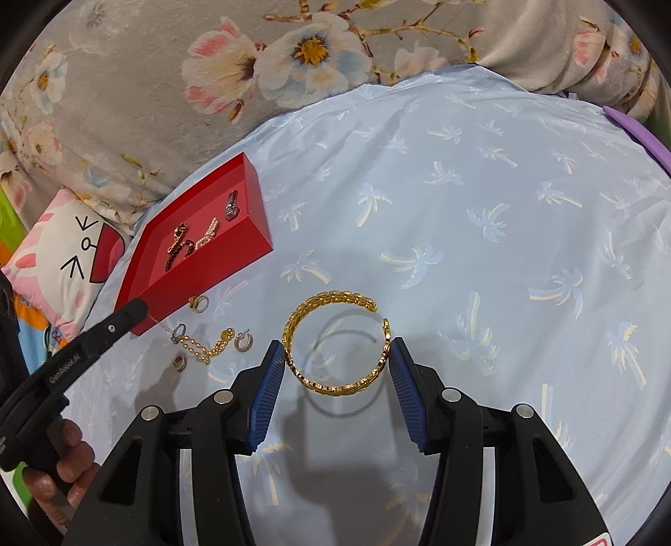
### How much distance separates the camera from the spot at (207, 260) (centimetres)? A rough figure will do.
It's 24 cm away.

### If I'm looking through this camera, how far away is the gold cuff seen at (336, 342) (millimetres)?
Roughly 178 mm from the viewpoint.

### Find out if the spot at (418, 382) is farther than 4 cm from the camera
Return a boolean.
true

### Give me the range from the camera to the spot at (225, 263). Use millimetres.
255 mm or so.

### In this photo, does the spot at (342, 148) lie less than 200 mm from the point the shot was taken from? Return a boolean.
false

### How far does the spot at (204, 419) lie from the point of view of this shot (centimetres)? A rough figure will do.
The spot at (204, 419) sits about 6 cm away.

